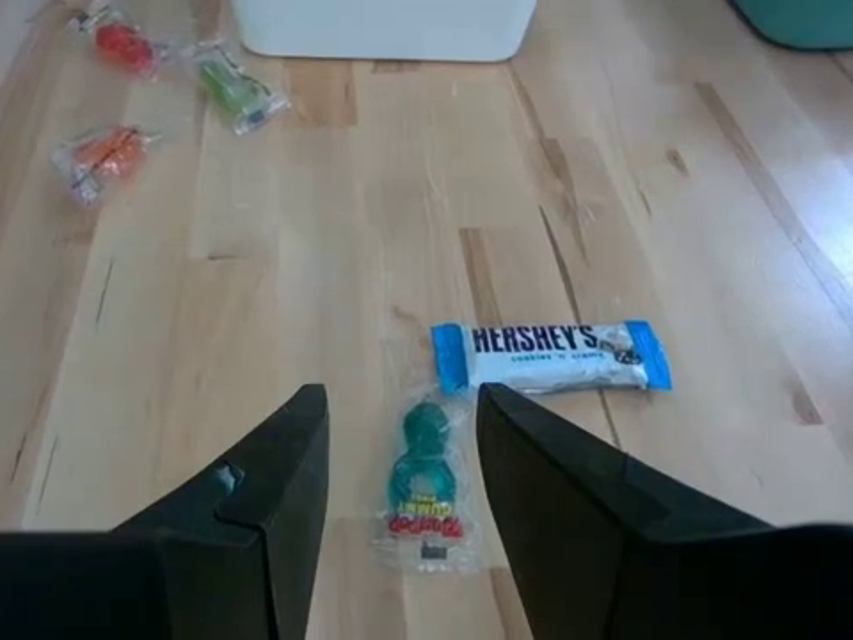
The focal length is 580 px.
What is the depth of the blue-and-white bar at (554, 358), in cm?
23.9
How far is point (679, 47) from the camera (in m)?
0.38
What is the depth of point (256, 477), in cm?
6.9
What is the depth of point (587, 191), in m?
0.30
